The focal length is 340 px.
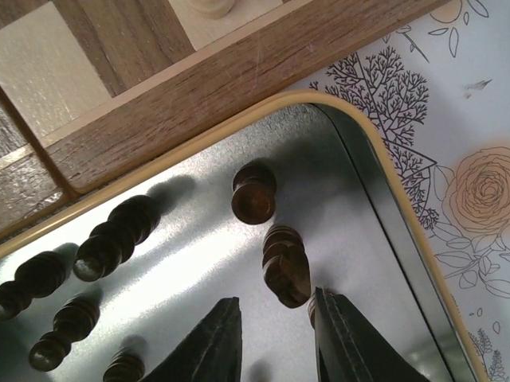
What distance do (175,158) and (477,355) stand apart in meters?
0.17

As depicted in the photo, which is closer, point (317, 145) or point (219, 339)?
point (219, 339)

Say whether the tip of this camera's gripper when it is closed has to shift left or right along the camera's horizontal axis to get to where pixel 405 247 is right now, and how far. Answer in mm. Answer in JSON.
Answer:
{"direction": "right", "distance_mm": 56}

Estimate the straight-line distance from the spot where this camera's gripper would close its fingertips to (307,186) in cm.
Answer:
5.6

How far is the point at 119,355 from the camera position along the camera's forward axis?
0.16m

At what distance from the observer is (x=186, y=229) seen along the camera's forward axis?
5.55 inches

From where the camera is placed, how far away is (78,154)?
113 millimetres

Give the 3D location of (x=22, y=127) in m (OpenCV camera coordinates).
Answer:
(-0.072, -0.020, 0.111)

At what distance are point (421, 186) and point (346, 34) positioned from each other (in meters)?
0.07

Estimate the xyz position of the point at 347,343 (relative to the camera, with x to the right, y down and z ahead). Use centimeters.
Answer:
(1.8, 3.0, 6.6)

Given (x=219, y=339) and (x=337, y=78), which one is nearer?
(x=219, y=339)

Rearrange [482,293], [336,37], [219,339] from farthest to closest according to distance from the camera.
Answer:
[482,293] → [336,37] → [219,339]

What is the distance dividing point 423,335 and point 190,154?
0.14 m

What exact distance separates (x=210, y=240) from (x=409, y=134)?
0.302 ft

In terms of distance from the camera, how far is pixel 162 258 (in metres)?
0.14

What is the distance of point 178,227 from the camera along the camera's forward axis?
0.14 meters

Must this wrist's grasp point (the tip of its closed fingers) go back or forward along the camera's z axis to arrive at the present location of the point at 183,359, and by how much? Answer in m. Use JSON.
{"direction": "back", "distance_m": 0.033}

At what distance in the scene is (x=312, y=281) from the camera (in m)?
0.15

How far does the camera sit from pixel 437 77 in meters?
0.13

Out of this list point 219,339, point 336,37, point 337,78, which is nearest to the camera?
point 219,339

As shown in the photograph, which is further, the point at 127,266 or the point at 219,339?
the point at 127,266

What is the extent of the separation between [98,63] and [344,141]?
0.09 m

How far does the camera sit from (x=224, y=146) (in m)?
0.13

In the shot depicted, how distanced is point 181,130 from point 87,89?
3.1 centimetres

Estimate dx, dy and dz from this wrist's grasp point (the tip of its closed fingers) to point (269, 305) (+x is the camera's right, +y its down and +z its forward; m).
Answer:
(-0.002, 0.015, 0.055)

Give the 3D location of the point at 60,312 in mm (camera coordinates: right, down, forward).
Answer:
(-79, 50, 144)

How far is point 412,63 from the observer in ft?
0.42
